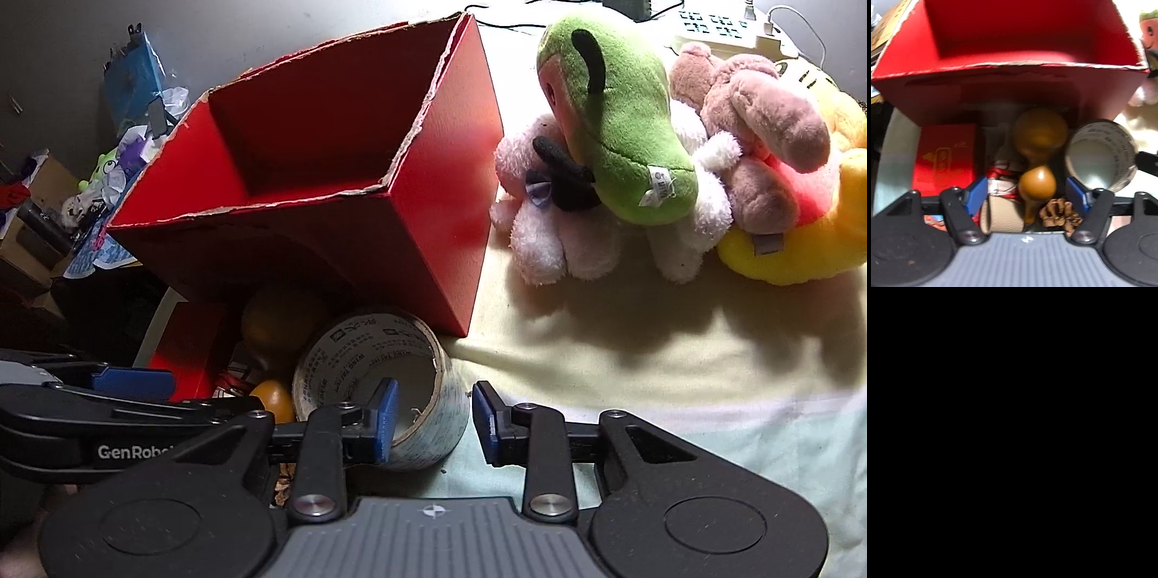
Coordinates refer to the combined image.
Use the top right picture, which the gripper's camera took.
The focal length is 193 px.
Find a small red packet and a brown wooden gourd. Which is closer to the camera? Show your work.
Small red packet: pixel (945, 158), depth ≈ 21.3 cm
Brown wooden gourd: pixel (1038, 158), depth ≈ 19.2 cm
Comparison: 19.2 < 21.3
Answer: brown wooden gourd
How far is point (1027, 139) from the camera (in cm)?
18.5
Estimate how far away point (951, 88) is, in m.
0.18
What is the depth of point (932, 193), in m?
0.20
